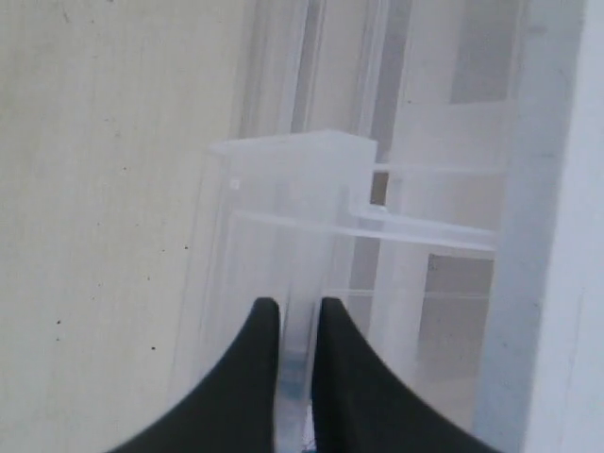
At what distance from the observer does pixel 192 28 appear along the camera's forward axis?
317 mm

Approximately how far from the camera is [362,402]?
0.072 metres

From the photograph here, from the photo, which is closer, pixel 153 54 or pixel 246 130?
pixel 153 54

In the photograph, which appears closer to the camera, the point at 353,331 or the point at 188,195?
the point at 353,331

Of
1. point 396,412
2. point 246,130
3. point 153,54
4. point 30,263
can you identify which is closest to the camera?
point 396,412

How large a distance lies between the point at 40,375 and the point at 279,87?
0.245 meters

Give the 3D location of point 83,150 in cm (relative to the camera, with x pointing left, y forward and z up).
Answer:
(13.2, 28.5, 3.3)

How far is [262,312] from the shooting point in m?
0.105

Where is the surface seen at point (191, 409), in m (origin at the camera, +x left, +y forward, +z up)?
(0.016, 0.069, -0.030)

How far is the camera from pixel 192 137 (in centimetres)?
32.0

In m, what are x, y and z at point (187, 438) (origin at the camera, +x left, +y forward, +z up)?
(0.015, 0.061, -0.030)

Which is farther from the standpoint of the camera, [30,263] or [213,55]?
[213,55]

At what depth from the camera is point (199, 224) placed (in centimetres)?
32.6

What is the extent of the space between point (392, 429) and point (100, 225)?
26.7cm

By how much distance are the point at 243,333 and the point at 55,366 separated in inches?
9.57

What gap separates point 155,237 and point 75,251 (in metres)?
0.048

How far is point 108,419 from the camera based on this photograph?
302 mm

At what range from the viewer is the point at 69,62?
27.8 centimetres

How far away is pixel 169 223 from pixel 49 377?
11.6 cm

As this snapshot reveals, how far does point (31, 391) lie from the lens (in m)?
0.277

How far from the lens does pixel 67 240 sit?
0.283 meters

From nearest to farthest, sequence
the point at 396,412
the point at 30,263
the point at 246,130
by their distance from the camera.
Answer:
the point at 396,412
the point at 30,263
the point at 246,130

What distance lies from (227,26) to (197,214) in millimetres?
134
